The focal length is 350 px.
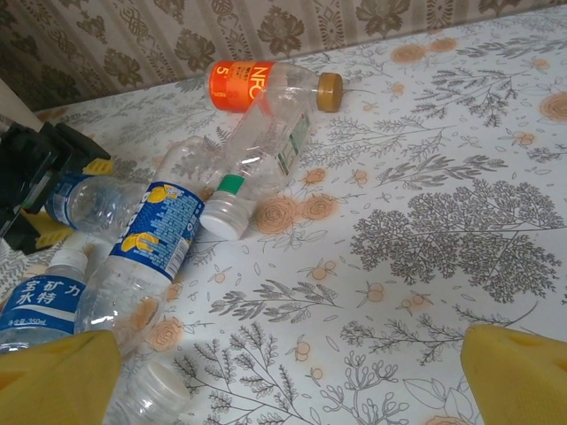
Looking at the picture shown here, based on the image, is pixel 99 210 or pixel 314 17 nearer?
pixel 99 210

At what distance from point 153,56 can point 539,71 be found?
0.53 meters

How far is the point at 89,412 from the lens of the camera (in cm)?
8.1

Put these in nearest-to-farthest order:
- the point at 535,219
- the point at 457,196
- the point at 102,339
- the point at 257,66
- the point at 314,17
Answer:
1. the point at 102,339
2. the point at 535,219
3. the point at 457,196
4. the point at 257,66
5. the point at 314,17

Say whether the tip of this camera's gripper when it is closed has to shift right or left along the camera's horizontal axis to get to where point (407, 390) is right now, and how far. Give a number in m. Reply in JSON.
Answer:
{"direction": "right", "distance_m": 0.076}

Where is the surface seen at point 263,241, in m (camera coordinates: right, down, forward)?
(-0.021, 0.027, 0.317)

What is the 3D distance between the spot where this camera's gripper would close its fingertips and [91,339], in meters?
0.05

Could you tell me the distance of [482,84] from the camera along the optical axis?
1.162ft

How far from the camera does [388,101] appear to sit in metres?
0.38

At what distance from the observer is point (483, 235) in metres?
0.26

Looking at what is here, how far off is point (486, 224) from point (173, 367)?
0.886ft

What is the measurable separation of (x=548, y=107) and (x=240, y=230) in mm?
303

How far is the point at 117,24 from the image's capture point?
516 mm

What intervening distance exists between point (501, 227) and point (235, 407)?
238 millimetres

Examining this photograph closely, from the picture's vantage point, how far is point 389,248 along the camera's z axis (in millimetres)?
278

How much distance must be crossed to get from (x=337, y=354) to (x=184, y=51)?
0.50 meters

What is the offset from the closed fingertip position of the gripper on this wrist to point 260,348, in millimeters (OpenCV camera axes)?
(-21, 67, 167)

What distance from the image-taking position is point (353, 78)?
16.60 inches

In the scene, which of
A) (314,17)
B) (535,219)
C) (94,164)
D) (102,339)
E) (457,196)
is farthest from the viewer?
(314,17)

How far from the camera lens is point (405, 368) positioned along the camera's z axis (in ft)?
0.74

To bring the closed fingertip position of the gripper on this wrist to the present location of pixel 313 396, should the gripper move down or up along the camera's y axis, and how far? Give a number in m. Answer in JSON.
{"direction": "down", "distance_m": 0.088}

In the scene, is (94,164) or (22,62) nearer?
(94,164)

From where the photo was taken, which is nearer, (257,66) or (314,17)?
(257,66)

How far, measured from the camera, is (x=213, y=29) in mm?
505

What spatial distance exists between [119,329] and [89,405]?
0.21m

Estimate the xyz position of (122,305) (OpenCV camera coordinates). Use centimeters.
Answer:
(-13.0, 7.4, 27.3)

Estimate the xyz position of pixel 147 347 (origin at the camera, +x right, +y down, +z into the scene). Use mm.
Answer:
(-116, 113, 288)
